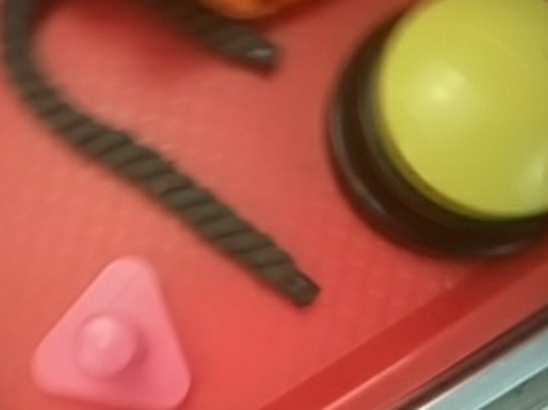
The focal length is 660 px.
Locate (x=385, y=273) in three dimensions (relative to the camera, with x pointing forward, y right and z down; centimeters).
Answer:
(22.2, 3.6, 2.2)

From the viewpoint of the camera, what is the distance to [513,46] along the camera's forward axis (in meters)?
0.204

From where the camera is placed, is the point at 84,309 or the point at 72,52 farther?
the point at 72,52

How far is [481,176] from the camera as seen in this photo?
0.653ft

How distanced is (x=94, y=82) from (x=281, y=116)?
0.065 metres

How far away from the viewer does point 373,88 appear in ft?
0.682

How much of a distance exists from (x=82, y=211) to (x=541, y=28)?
0.486 feet

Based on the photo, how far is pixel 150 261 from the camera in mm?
212

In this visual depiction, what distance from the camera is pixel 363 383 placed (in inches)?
7.82

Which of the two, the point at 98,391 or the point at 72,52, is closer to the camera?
the point at 98,391

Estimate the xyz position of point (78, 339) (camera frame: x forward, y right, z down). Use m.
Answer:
(0.157, -0.048, 0.033)

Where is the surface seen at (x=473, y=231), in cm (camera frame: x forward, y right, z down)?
(21.0, 6.0, 0.8)

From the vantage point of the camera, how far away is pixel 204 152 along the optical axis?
224 mm

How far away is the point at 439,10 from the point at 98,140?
0.109 metres

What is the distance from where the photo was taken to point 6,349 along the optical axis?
19.8cm

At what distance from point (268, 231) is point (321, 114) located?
45mm

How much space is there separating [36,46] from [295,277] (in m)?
0.120

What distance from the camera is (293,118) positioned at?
0.759ft

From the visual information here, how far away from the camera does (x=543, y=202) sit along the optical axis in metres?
0.203

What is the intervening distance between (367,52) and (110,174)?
0.091 meters
